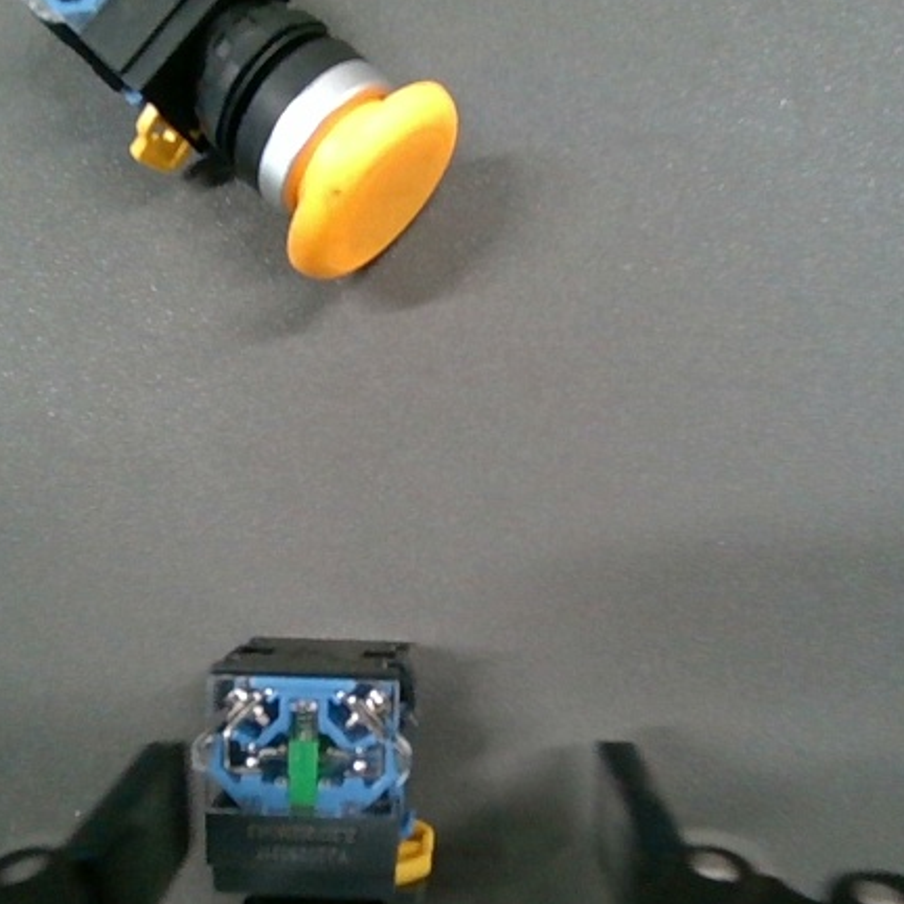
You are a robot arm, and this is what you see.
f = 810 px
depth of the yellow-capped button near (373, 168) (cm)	12.6
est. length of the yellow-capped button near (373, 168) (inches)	1.4
